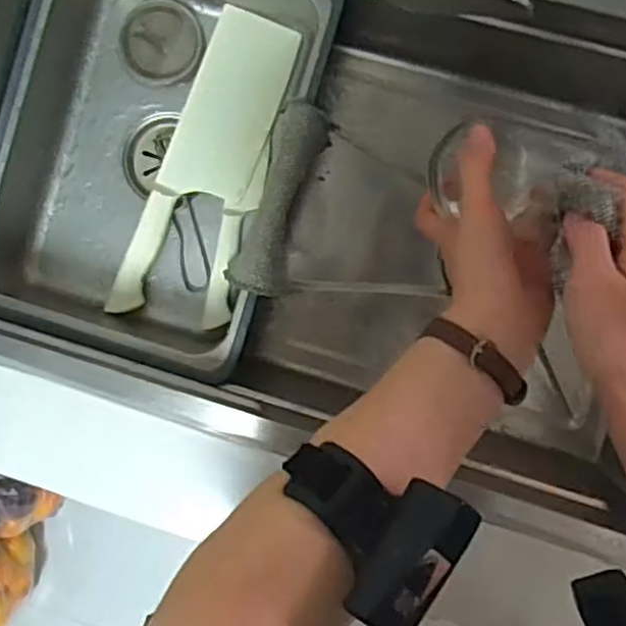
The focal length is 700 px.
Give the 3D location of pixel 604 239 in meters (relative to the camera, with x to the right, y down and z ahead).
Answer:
(0.158, -0.041, 0.388)

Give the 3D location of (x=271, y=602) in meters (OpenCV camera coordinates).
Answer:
(-0.020, 0.135, 0.335)

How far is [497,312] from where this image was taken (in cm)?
41.7

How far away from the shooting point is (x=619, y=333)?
368mm

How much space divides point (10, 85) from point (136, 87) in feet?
0.392

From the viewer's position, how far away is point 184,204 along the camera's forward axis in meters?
0.671

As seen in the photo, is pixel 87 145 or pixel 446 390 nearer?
pixel 446 390

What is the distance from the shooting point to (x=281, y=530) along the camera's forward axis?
1.197 feet

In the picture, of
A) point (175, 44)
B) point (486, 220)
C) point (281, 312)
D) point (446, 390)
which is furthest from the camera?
point (281, 312)

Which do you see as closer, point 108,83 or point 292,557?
point 292,557

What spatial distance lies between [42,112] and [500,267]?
18.05 inches

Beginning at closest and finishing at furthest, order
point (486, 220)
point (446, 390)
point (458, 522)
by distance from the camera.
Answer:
point (458, 522)
point (446, 390)
point (486, 220)

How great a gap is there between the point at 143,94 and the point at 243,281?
22.9 centimetres

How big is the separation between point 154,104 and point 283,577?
48.2 cm

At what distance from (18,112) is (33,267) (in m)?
0.152

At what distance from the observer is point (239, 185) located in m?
0.672

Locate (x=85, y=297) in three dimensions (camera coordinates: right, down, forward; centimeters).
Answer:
(-23.1, -1.6, 69.5)

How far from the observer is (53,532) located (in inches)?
65.79

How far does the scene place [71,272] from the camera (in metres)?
0.689

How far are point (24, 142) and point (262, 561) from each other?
47.0cm

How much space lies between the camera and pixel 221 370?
59.3 centimetres

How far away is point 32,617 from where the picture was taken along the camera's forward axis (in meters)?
1.713

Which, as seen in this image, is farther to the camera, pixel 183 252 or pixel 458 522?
pixel 183 252
